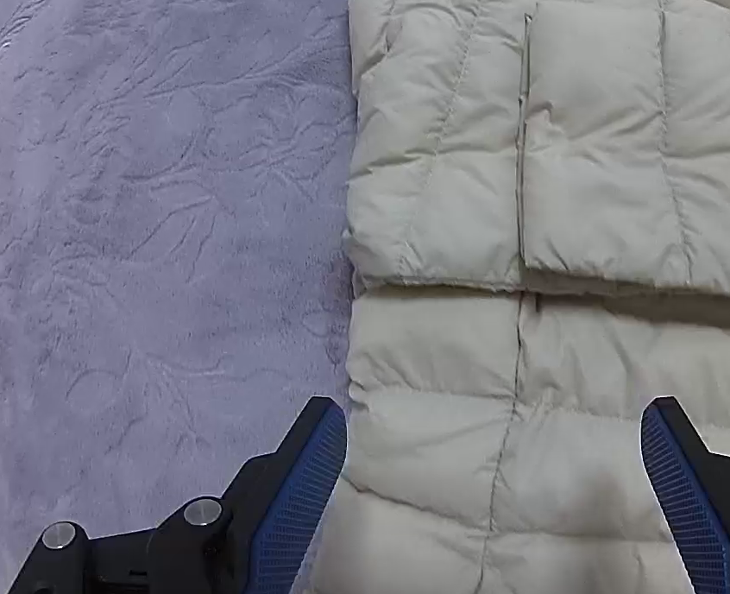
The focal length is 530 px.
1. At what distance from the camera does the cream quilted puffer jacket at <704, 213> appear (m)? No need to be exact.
0.15
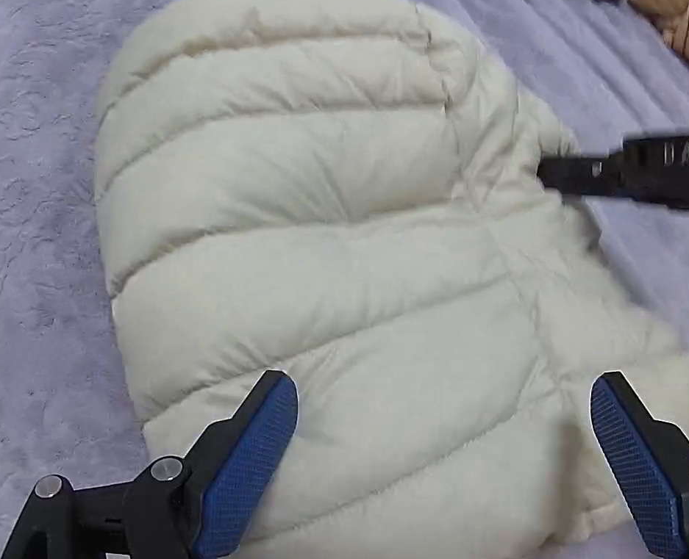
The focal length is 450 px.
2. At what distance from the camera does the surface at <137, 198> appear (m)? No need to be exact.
0.15
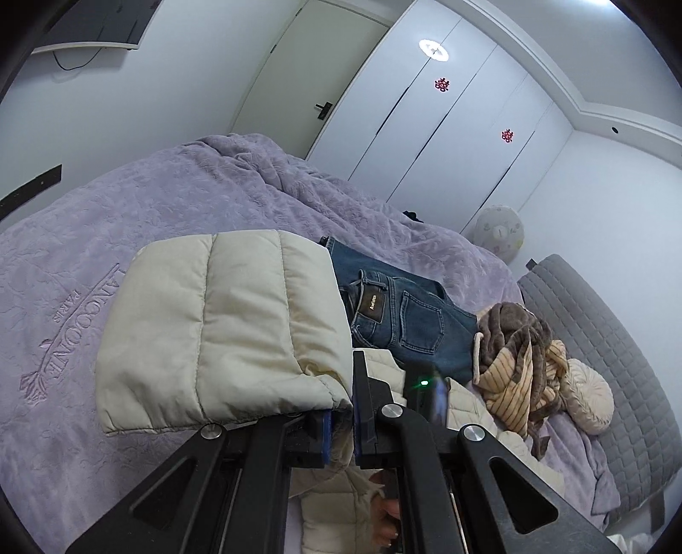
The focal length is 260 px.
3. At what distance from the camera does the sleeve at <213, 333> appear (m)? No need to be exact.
0.09
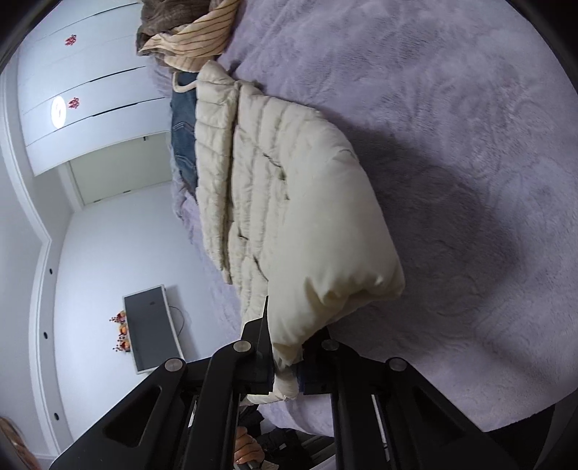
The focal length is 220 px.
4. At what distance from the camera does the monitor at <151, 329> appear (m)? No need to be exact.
1.44
